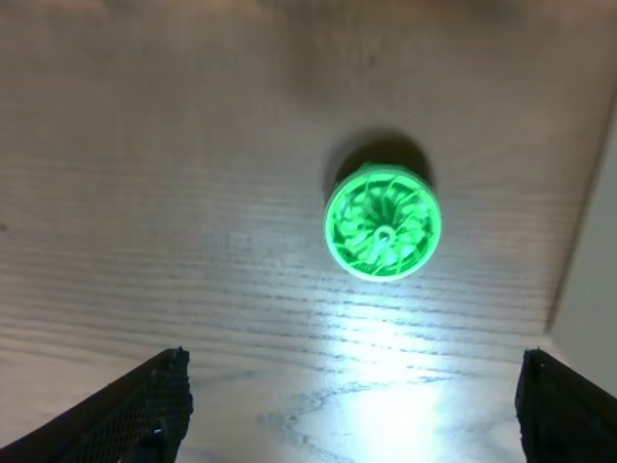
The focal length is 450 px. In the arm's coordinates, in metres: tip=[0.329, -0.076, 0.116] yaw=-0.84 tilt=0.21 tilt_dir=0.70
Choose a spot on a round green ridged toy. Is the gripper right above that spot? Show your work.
Round green ridged toy: at (385, 210)
Spot straight below the gripper: (343, 234)
Gap right in the image ≈ 0.018 m
Gap up in the image ≈ 0.011 m
Image right, in the arm's axes = (cos(yaw), sin(yaw)) = (cos(-0.84), sin(-0.84)) = (0.667, -0.745)
Image up, in the arm's axes = (-sin(yaw), cos(yaw)) = (0.745, 0.667)
Move = gap right × image right + gap up × image up = 0.018 × (0.667, -0.745) + 0.011 × (0.745, 0.667) = (0.020, -0.006) m
Target = tip + move = (0.329, -0.076) + (0.020, -0.006) = (0.349, -0.082) m
Distance to move = √(0.020² + (-0.006)²) = 0.021 m
Lined up (within 0.02 m)? 0.021 ≥ 0.02, so no
